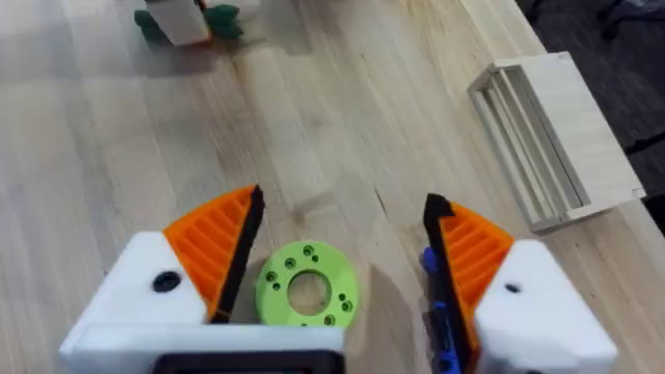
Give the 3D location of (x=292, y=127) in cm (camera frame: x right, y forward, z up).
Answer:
(-4.6, 39.2, 5.6)

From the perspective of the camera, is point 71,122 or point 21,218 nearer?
point 21,218

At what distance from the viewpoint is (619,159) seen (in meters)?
0.405

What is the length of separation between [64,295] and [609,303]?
0.516 metres

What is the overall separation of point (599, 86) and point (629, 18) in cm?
44.2

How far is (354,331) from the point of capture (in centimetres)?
33.6

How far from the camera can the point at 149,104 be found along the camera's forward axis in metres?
0.367

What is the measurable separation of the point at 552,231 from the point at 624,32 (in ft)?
6.977

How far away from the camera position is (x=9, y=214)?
0.310m

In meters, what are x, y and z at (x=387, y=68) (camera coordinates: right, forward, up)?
(0.059, 0.445, 0.133)

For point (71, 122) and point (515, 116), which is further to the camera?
point (515, 116)

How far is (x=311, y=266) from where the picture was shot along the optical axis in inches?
12.91

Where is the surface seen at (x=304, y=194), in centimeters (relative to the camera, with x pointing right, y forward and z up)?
(-3.1, 37.0, -1.3)

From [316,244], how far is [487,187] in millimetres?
208

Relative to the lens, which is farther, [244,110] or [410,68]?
[410,68]

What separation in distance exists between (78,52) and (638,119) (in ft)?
7.080

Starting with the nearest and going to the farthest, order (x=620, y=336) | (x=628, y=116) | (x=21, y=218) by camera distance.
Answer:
(x=21, y=218)
(x=620, y=336)
(x=628, y=116)

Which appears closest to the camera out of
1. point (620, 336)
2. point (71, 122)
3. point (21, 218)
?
point (21, 218)

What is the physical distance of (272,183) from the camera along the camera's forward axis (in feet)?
1.203

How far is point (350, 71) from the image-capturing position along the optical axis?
1.417 feet

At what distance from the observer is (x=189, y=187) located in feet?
1.142

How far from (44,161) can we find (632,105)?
221.2cm

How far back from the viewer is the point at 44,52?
1.188 feet
